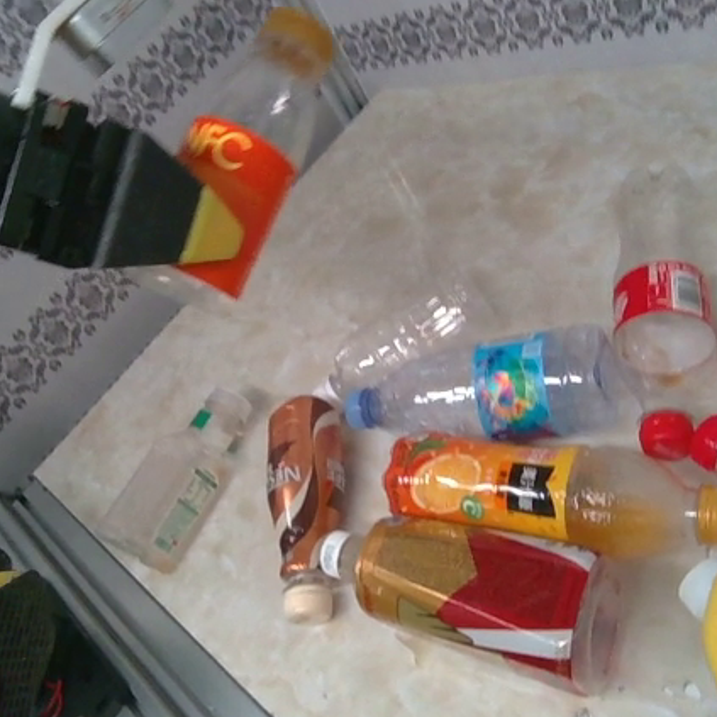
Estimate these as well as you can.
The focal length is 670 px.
(1) To help someone find the blue-labelled bottle at (x=560, y=380), should I tell them to look left of the barcode in the image?
Solution: Yes
(2) Were the barcode and the blue-labelled bottle at (x=560, y=380) swapped, would the camera then see the barcode to the left or right of the blue-labelled bottle at (x=560, y=380)?
Solution: Left
(3) If a scanner read this picture from top to bottom, which of the orange juice bottle at (x=612, y=502) or the barcode would get scanned first?
Solution: The barcode
